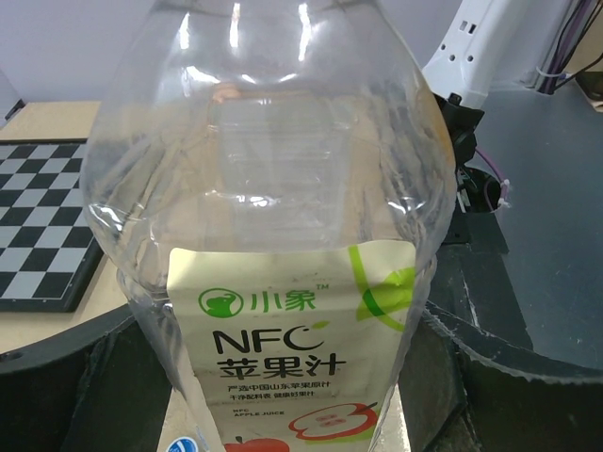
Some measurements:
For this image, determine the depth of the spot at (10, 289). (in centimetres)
Roughly 41.5 cm
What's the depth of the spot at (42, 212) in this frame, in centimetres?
Roughly 49.4 cm
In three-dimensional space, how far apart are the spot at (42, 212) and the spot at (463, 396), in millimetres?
Roughly 576 mm
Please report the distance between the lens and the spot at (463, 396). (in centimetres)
Roughly 7.8 cm
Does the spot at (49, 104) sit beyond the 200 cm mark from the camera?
No
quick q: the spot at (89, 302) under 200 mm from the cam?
No
